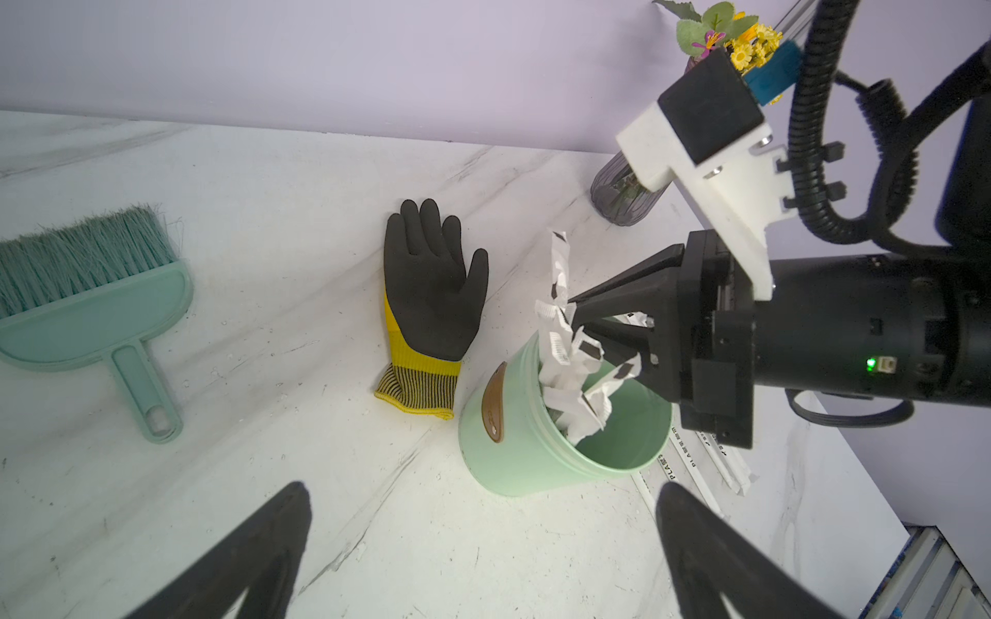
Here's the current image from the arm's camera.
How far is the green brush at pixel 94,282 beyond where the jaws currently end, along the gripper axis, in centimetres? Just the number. 19.1
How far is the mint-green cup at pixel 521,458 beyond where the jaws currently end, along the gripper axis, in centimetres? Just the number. 11.1
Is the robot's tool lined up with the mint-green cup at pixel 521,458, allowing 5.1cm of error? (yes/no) No.
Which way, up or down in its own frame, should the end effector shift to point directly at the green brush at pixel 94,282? down
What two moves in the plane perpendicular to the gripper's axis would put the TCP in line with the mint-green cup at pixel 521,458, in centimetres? 2.4 right, 11.4 down
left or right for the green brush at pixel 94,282 left
